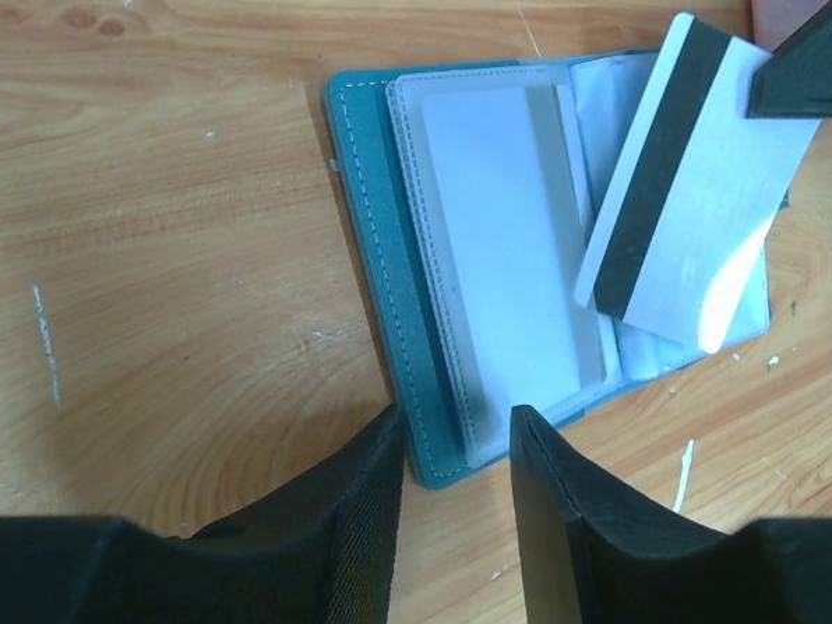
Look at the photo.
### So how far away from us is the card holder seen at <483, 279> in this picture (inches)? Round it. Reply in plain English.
The card holder seen at <483, 279> lies at roughly 6 inches from the camera.

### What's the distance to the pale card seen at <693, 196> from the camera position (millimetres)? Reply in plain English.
Along the camera's viewing axis, the pale card seen at <693, 196> is 174 millimetres out.

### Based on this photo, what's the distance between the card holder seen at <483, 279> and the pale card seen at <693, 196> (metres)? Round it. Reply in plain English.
The Euclidean distance from the card holder seen at <483, 279> to the pale card seen at <693, 196> measures 0.07 metres.

